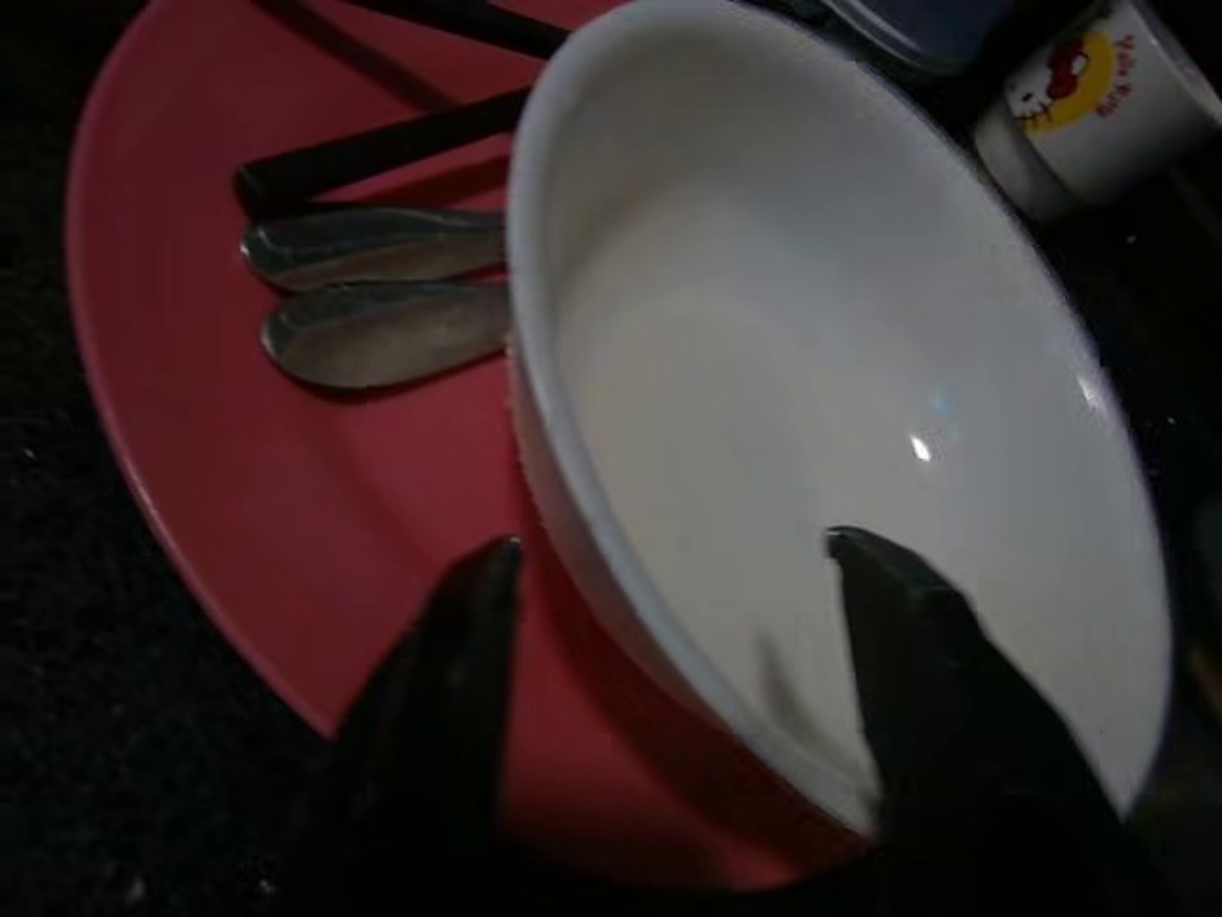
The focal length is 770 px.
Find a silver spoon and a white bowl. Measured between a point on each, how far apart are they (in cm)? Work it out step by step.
Silver spoon: at (363, 335), depth ~ 13.9 cm
White bowl: at (791, 329), depth ~ 19.0 cm
Difference across the image ~ 8.9 cm
Depth difference = 19.0 - 13.9 = 5.1 cm
Total distance = sqrt(difference across the image**2 + depth difference**2) = sqrt(8.9**2 + 5.1**2) = 10.3 cm
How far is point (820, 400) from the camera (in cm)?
18.8
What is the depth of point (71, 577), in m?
0.113
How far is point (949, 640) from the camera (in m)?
0.080
